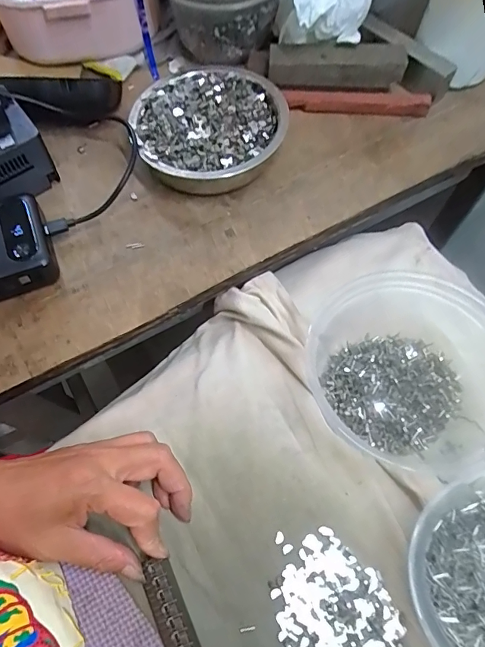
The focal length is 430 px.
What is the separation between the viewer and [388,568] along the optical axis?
0.830ft

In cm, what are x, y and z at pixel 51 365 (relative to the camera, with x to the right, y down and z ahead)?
(-13.7, 3.5, 28.9)

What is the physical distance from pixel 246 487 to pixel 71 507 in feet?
0.375

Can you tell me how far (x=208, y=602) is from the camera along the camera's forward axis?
0.778 ft

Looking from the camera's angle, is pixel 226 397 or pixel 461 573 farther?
pixel 226 397

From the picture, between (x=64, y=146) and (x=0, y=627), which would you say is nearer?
(x=0, y=627)

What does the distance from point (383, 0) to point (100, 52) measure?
248mm

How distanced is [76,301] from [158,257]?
70 mm

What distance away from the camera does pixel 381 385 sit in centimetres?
30.8

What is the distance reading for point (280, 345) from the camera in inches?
12.85

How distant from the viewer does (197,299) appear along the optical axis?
324 millimetres

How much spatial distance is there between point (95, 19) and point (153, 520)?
1.344 ft

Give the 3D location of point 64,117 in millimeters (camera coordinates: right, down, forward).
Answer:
(-157, -168, 391)

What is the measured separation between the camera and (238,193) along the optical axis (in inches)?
14.35

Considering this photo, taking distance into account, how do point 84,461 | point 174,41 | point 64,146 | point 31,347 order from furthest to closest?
point 174,41, point 64,146, point 31,347, point 84,461

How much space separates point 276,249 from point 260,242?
14 millimetres

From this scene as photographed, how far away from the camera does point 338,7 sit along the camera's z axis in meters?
0.378

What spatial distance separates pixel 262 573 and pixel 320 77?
0.387 metres

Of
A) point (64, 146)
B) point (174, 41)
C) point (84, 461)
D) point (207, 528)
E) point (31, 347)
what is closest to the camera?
point (84, 461)

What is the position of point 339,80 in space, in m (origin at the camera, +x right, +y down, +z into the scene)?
(0.075, -0.190, 0.403)

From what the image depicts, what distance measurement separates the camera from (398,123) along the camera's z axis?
40.9 centimetres

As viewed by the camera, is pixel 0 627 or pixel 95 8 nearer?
pixel 0 627

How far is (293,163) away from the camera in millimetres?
384
